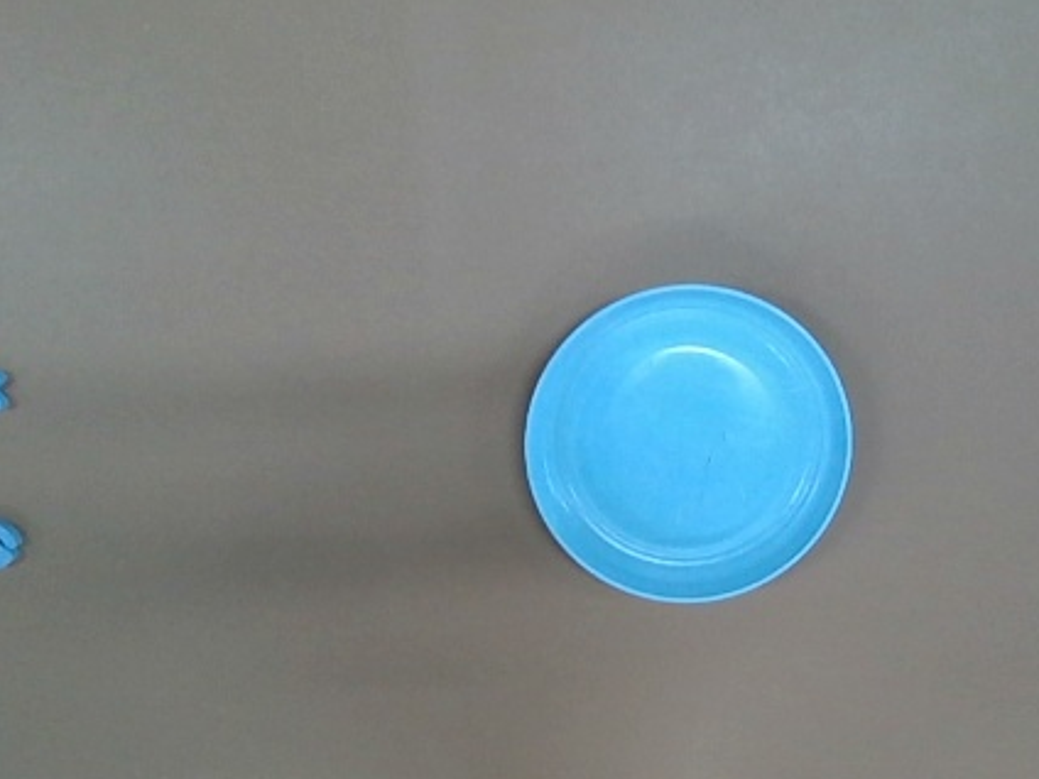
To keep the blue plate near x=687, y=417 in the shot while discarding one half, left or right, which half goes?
Left.
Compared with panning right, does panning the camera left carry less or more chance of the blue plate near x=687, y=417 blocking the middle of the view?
Less.
